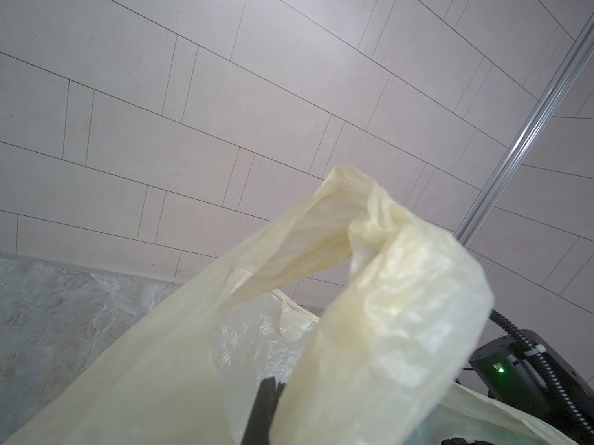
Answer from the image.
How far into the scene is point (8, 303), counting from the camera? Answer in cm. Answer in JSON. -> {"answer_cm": 36.3}
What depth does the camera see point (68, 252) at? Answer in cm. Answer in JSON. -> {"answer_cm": 50.3}
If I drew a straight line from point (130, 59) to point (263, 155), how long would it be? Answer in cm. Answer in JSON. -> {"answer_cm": 28.7}
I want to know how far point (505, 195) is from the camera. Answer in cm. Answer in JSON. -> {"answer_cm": 82.8}
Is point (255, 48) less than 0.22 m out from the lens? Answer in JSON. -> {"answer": false}
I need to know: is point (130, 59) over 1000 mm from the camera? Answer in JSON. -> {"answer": false}
